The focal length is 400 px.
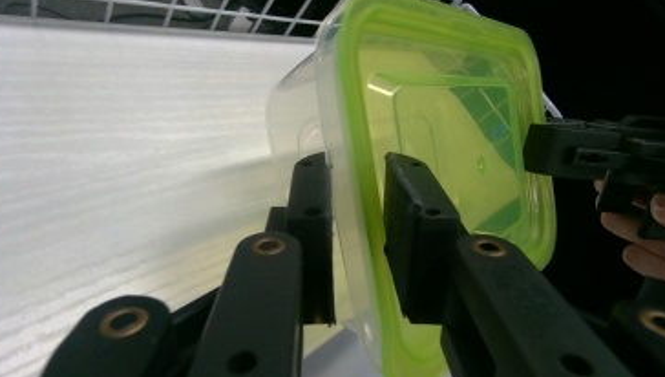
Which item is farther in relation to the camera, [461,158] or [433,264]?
[461,158]

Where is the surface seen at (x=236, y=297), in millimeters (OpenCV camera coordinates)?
(-15, 17, 62)

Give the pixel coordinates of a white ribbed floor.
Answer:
(81, 161)

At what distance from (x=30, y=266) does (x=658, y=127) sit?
1.236 ft

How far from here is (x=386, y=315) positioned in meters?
0.112

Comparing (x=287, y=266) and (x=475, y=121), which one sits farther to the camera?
(x=475, y=121)

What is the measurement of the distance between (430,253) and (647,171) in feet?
0.548

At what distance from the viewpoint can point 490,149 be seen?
8.47 inches

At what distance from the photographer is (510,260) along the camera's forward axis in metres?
0.070

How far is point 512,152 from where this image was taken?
222 mm

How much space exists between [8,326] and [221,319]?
0.807 ft

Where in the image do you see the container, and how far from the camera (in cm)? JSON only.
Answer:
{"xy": [437, 116], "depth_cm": 19.4}

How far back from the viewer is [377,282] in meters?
0.108

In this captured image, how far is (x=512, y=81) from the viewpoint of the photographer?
0.212 metres

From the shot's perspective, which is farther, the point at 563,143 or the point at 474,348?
the point at 563,143

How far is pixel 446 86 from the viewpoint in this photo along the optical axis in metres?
0.194

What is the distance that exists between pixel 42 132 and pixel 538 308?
0.302m

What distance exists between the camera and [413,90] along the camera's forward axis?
18.4 centimetres

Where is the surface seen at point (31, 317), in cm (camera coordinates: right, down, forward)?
(-17.7, 7.6, 23.0)
